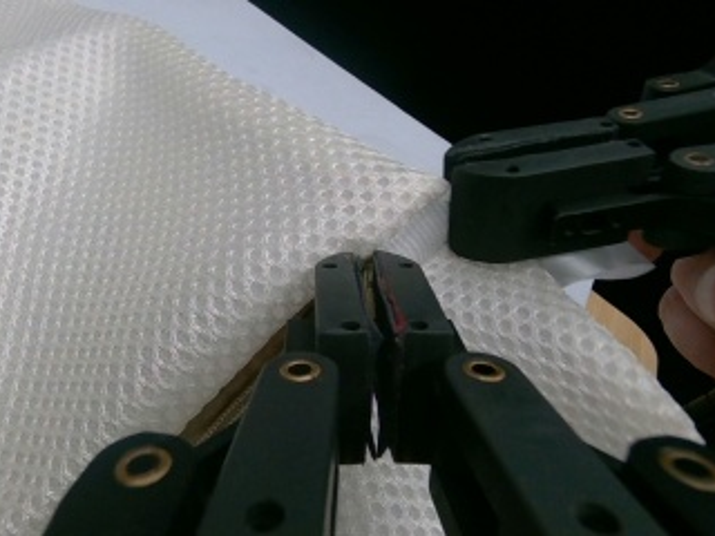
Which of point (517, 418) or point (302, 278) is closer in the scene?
point (517, 418)

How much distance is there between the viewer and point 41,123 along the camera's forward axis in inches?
7.02

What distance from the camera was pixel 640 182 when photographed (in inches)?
4.85

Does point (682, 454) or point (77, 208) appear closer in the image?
point (682, 454)

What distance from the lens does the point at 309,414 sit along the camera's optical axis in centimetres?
5.9

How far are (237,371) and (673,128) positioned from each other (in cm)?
13.1

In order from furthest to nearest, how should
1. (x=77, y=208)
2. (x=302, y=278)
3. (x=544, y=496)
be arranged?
1. (x=77, y=208)
2. (x=302, y=278)
3. (x=544, y=496)

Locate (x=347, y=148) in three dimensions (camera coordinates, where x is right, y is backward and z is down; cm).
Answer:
(-0.3, -13.6, -3.3)

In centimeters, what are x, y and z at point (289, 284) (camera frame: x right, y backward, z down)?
(-1.7, -12.2, 0.4)

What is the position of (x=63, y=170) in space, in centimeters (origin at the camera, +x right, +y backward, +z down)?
(-11.3, -17.6, -3.7)

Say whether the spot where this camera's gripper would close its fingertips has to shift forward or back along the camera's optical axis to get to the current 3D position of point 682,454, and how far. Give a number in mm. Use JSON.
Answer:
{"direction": "back", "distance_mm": 58}

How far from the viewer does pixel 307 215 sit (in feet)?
0.431

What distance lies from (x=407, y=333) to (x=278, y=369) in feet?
0.068

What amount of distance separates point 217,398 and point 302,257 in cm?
4.2

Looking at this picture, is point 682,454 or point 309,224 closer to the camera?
point 682,454

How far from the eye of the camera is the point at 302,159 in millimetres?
145

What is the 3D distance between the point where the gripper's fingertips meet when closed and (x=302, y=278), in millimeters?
16

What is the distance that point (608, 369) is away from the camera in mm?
121

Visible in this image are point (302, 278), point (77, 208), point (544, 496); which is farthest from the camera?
point (77, 208)

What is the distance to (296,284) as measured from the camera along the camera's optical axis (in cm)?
12.1

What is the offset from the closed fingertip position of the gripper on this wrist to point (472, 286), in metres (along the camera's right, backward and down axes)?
(0.033, -0.030, -0.002)

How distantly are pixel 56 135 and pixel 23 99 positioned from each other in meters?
0.018

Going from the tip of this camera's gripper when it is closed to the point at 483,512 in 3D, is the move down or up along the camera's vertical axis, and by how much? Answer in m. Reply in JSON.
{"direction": "down", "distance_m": 0.023}

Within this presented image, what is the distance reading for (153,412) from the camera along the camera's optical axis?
11.7 cm

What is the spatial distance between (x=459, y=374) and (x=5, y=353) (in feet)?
0.491

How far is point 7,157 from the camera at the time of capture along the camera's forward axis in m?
0.170
